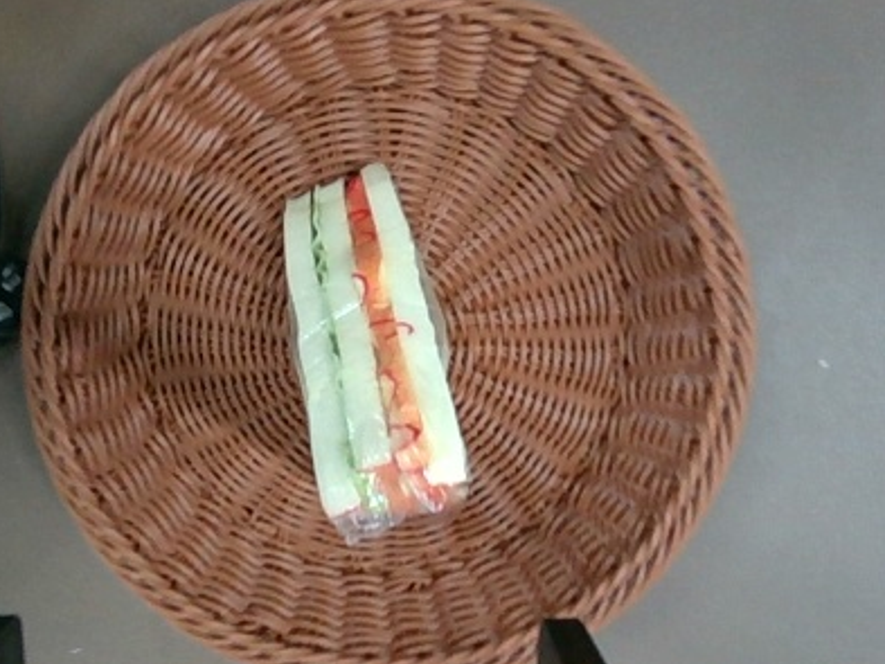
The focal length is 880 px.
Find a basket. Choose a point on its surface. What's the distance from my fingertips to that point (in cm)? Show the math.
Where the fingertips would meet: pixel (287, 629), depth ≈ 16.3 cm
Basket: pixel (573, 250), depth ≈ 37.6 cm
Forward = object depth − fingertip depth = 37.6 − 16.3 = 21.3 cm
Right of the fingertips ≈ 10.7 cm
Down from the fingertips ≈ -9.5 cm
Distance = √(forward² + right² + down²) = √(21.3² + 10.7² + (-9.5)²) = 25.7 cm
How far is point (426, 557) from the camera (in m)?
0.41
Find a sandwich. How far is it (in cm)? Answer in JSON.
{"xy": [374, 361], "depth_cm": 30.7}
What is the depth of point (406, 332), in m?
0.31
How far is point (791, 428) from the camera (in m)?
0.40
